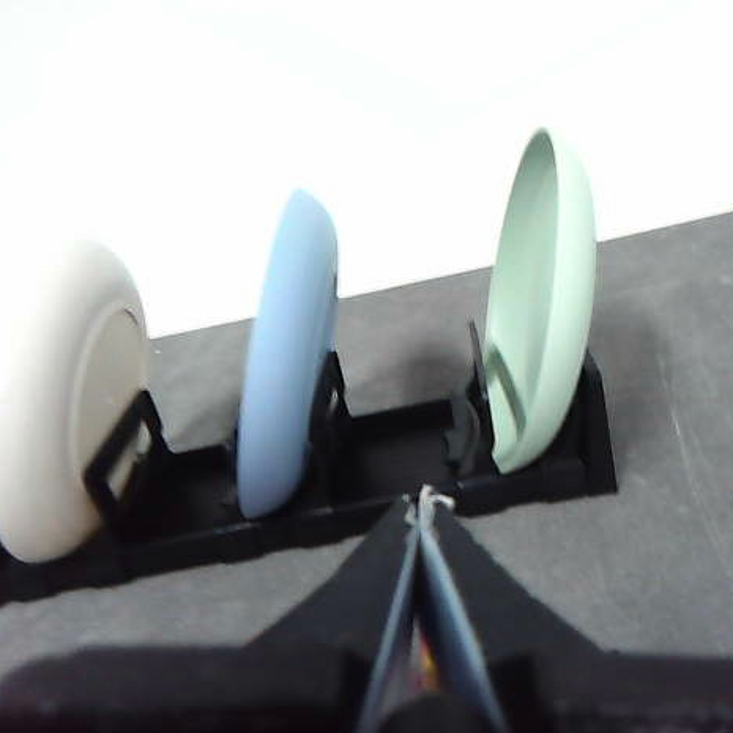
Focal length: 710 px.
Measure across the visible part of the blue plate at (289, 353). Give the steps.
Real size ≈ 18.3 cm
Opposite edges: (250, 519), (324, 206)
Size in pixels = √((324 - 250)² + (519 - 206)²) = 322 px
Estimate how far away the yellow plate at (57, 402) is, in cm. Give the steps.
Real size ≈ 17.8 cm
Opposite edges: (7, 551), (110, 251)
Size in pixels = √((110 - 7)² + (551 - 251)²) = 317 px
Depth = focal length · real size / size in pixels = 710 · 17.8 / 317 = 39.9 cm
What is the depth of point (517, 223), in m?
0.487
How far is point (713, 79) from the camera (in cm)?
70.1
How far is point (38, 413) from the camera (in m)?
0.363
